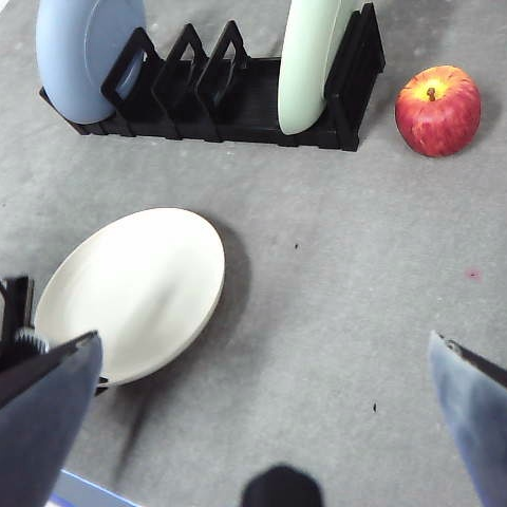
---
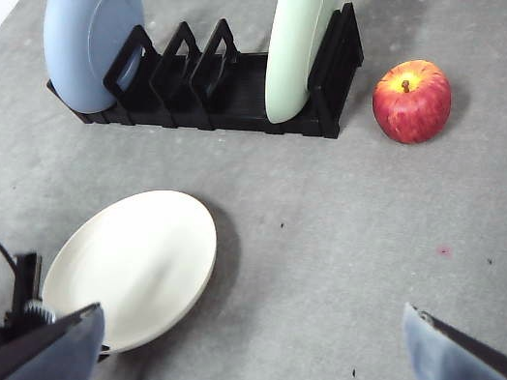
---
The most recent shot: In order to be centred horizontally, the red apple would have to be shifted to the left.
